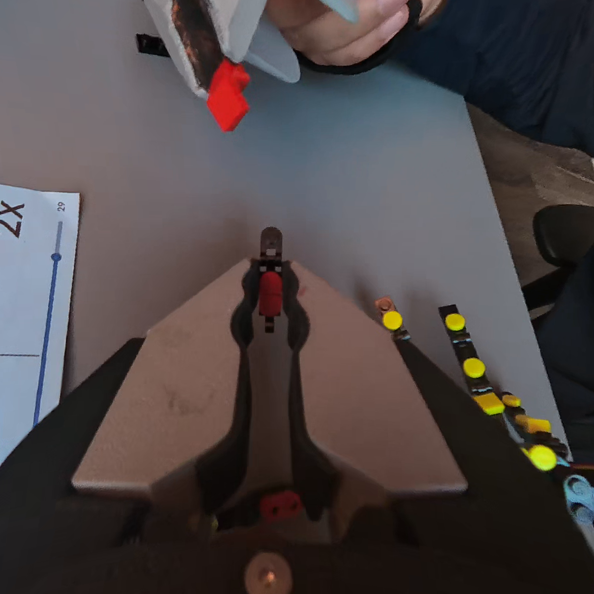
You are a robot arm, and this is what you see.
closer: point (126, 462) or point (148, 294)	point (126, 462)
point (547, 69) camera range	28.3 cm
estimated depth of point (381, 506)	6.3 cm
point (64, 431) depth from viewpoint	7.0 cm
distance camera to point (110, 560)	5.0 cm
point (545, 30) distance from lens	26.8 cm
